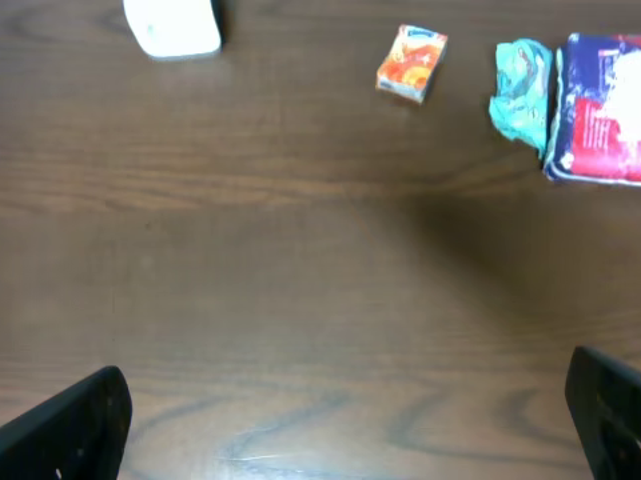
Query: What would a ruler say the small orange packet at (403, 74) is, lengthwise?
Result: ~75 mm
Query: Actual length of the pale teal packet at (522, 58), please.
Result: ~98 mm
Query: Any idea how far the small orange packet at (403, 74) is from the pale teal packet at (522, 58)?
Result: ~115 mm
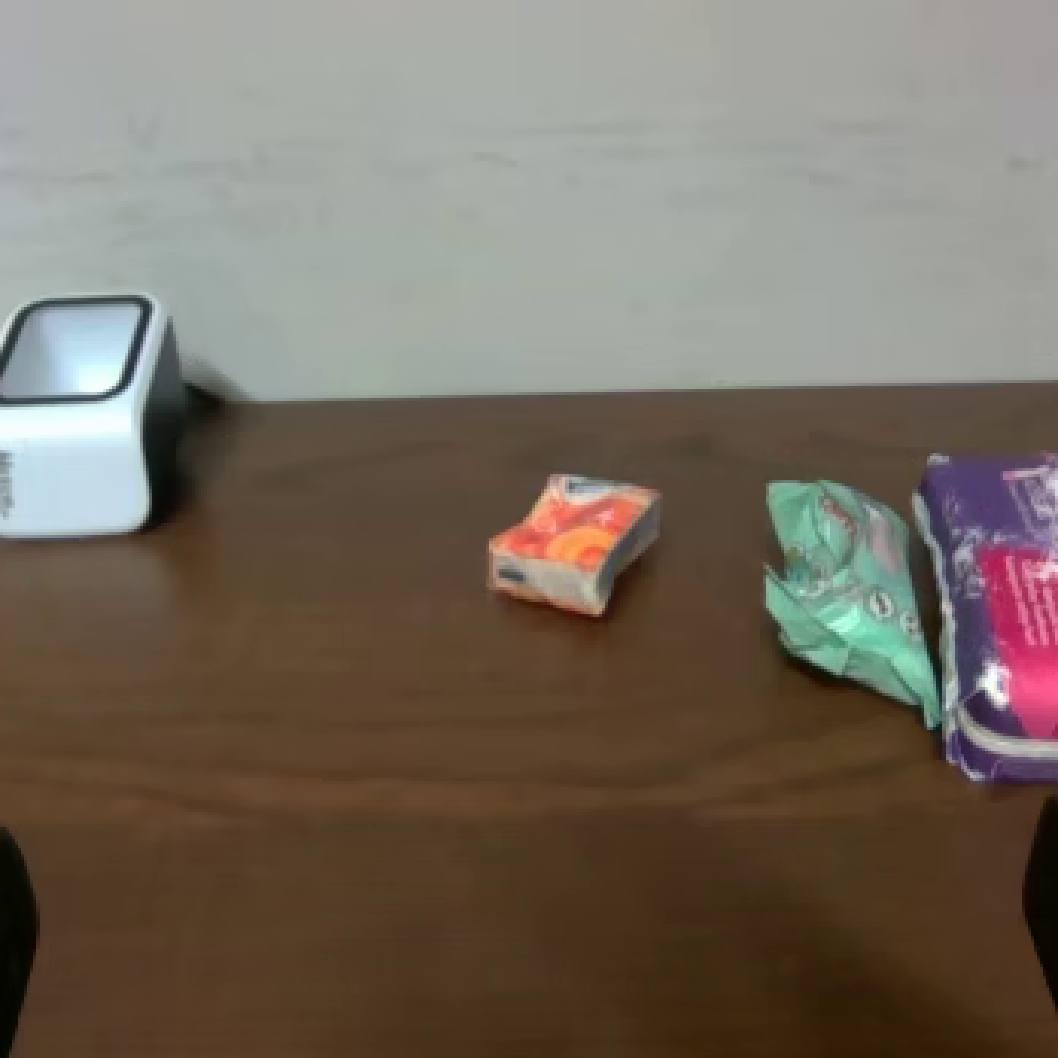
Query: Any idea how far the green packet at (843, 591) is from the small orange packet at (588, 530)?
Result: ~106 mm
